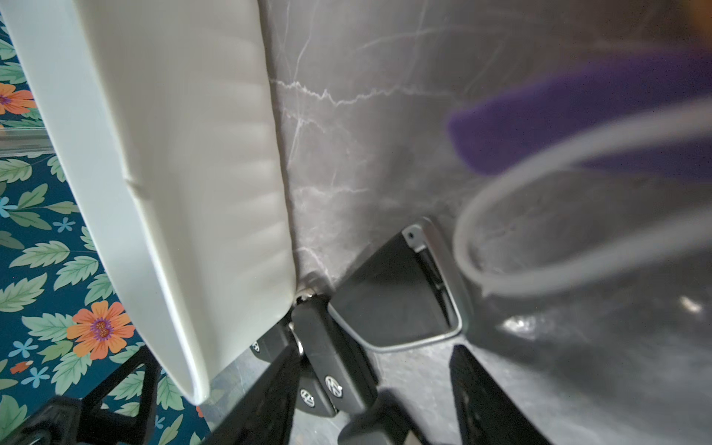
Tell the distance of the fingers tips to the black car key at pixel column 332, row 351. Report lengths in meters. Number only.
0.043
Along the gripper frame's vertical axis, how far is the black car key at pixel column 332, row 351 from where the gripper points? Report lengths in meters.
down 0.029
